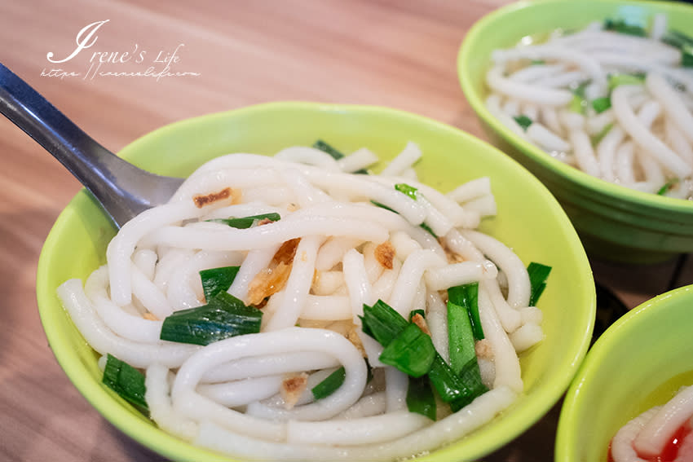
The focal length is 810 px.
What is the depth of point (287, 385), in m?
0.20
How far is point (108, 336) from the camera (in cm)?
20.1
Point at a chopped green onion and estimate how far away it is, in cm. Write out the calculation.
Position in the image: (212, 321)
Edge pixels: (161, 331), (262, 312)
Size in pixels = √((262 − 161)² + (331 − 312)²) = 103 px
Actual size ≈ 2.5 cm
Distance = focal length × actual size / size in pixels = 810 × 2.5 / 103 = 19.7 cm
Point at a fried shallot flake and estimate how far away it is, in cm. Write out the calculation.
Position in the image: (273, 274)
Edge pixels: (250, 304), (299, 239)
Size in pixels = √((299 − 250)² + (304 − 239)²) = 81 px
Actual size ≈ 2.2 cm
Distance = focal length × actual size / size in pixels = 810 × 2.2 / 81 = 22.0 cm
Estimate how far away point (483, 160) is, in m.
0.25
